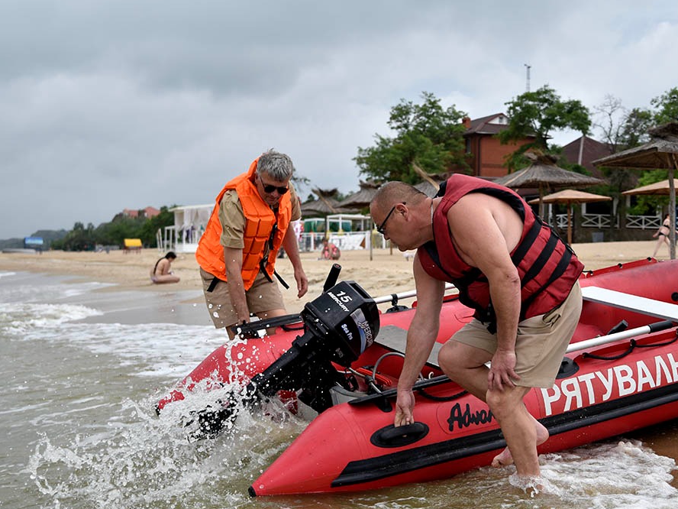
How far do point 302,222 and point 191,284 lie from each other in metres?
15.2

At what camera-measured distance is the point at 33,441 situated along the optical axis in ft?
14.0

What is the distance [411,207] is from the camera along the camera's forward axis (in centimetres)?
251

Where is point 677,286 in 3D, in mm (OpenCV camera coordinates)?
(2523, 244, 4786)

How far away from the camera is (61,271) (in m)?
28.3

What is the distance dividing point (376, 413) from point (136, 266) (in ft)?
83.4

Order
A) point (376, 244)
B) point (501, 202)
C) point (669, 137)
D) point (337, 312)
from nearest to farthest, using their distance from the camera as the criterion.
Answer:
point (501, 202)
point (337, 312)
point (669, 137)
point (376, 244)

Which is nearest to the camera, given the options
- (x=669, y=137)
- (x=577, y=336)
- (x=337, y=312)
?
(x=337, y=312)

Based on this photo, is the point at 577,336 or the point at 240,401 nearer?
the point at 240,401

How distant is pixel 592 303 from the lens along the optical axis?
470 cm

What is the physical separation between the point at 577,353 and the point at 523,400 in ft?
1.97

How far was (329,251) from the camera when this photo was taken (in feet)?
66.5

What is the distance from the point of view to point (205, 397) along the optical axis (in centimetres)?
354

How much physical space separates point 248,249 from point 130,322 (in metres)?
6.46

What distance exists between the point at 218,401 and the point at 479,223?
1702 mm

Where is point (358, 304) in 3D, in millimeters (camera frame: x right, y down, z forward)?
(93, 231, 3095)

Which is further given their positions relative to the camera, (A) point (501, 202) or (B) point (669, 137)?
(B) point (669, 137)

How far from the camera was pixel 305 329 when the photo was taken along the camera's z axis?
3.23 metres

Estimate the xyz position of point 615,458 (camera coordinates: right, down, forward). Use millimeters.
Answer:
(1349, 992, 3176)

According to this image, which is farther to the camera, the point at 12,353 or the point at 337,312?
the point at 12,353

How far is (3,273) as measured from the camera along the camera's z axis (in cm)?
3124

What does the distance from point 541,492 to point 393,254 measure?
18.3 m

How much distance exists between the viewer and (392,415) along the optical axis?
9.94 ft
